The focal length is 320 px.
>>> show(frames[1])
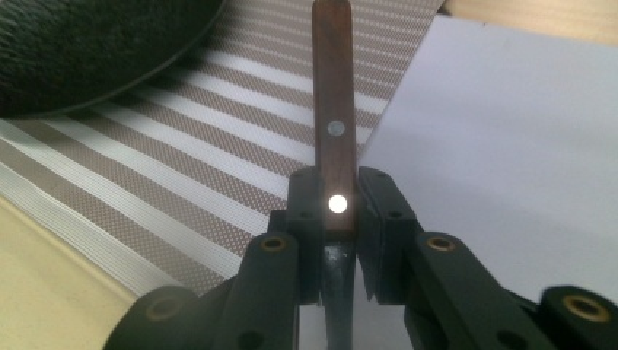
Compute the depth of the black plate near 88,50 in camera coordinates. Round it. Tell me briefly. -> The camera is 23 centimeters from the black plate near 88,50.
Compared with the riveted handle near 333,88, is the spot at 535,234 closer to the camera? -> nope
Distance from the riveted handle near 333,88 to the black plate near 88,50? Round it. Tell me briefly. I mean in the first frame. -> Estimated: 23 centimeters.
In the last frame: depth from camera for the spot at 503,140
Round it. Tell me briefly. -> It's roughly 16 centimeters from the lens.
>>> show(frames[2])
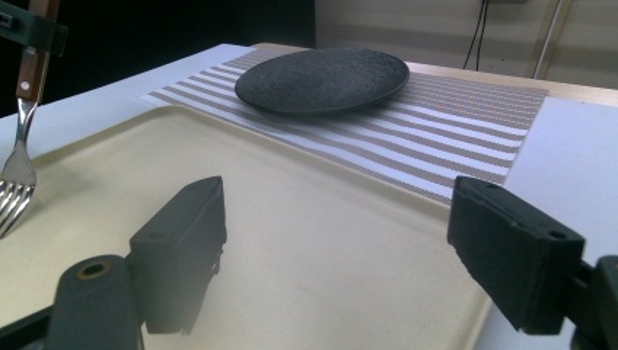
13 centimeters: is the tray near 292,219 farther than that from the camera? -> yep
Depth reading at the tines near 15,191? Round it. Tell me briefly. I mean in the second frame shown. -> Close to 25 centimeters.
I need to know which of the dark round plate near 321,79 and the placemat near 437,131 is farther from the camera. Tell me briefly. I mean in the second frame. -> The dark round plate is deeper.
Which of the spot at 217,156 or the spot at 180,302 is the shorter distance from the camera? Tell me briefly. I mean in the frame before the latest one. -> The spot at 180,302, I think.
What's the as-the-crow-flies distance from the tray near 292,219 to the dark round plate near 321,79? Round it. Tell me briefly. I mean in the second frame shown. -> 25 centimeters or so.
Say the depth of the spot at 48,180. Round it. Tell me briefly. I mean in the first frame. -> It's about 18 centimeters away.
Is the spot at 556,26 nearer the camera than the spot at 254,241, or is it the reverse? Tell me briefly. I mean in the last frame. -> The closer one is the spot at 254,241.
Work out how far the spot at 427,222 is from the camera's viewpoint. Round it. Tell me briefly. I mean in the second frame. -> The spot at 427,222 sits about 20 centimeters away.
